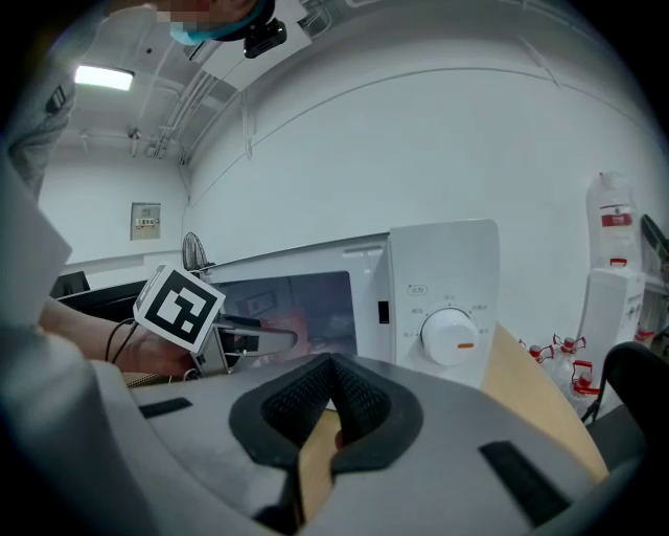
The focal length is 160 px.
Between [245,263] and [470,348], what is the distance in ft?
0.84

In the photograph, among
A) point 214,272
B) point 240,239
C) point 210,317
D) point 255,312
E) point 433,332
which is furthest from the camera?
point 240,239

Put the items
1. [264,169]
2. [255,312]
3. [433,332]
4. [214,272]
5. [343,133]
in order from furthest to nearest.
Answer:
[264,169] > [343,133] > [255,312] > [214,272] > [433,332]

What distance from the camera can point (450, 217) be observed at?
2.107 feet

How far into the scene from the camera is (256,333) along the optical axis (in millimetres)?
173

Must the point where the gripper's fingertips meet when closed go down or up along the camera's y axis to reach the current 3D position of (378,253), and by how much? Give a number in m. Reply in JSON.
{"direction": "up", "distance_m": 0.070}

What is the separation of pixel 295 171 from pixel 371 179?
54.7 centimetres

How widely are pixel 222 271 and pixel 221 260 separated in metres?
1.66

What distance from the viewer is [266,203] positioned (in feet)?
3.66

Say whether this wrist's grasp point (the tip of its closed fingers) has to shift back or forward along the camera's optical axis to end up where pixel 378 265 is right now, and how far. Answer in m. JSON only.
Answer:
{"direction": "forward", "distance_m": 0.034}

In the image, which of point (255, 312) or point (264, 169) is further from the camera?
point (264, 169)

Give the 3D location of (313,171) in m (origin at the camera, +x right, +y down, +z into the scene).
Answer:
(-0.142, -0.658, 0.913)

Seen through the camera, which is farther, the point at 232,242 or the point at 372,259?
the point at 232,242

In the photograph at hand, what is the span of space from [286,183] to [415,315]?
3.907 feet

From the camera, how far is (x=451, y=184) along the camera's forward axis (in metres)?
0.61

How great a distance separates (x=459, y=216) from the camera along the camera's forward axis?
621mm

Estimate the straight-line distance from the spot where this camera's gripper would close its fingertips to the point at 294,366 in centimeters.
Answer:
2.6

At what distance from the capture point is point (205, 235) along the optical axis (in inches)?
63.79

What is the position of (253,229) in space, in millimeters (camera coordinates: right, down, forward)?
(-679, -360, 1208)

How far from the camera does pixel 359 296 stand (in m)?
0.15

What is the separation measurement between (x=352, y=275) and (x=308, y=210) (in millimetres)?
924

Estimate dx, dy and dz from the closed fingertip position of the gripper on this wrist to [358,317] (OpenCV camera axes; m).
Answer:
(0.031, -0.007, 0.051)

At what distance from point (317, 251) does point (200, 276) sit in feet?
0.85

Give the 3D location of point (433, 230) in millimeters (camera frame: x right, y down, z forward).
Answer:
(64, -27, 91)

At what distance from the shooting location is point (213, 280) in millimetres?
248

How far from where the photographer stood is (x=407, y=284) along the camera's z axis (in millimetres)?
104

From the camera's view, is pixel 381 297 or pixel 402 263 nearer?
pixel 402 263
